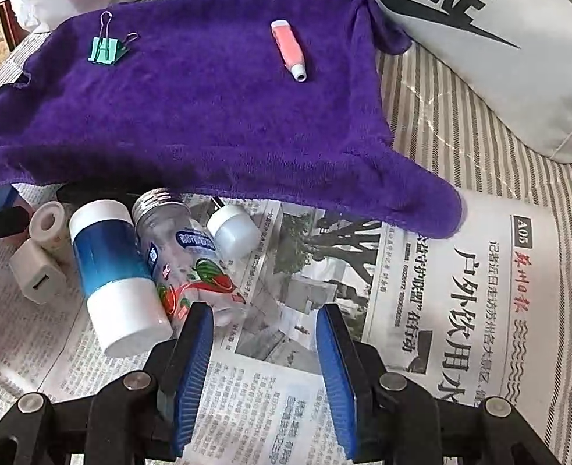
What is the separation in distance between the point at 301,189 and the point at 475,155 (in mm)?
134

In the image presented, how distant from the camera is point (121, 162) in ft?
0.646

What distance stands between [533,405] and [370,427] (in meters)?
0.146

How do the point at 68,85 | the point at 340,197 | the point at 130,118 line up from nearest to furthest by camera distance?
the point at 340,197 → the point at 130,118 → the point at 68,85

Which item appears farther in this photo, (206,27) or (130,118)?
(206,27)

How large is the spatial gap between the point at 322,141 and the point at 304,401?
0.157 m

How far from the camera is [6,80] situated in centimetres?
32.7

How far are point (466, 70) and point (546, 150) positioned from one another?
3.48 inches

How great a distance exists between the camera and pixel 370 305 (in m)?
0.180

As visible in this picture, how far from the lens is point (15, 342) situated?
171mm

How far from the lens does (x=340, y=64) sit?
265mm

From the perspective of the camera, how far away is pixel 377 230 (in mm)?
199

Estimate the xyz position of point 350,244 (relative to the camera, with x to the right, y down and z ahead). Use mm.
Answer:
(35, 7, 196)

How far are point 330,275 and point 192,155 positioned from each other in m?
0.098

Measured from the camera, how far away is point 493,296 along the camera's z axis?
171mm

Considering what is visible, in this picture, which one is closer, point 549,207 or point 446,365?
point 446,365

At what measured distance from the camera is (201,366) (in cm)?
9.4

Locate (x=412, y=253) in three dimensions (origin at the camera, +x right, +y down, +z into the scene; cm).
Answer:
(7.1, 1.2, 19.0)

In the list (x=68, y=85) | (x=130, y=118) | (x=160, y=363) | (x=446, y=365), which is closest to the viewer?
(x=160, y=363)

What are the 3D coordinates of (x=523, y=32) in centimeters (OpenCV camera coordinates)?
(15.9, -12.9, 16.9)

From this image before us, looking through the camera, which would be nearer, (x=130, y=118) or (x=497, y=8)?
(x=497, y=8)

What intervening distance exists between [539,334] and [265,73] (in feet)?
0.868

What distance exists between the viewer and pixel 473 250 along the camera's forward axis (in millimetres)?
184
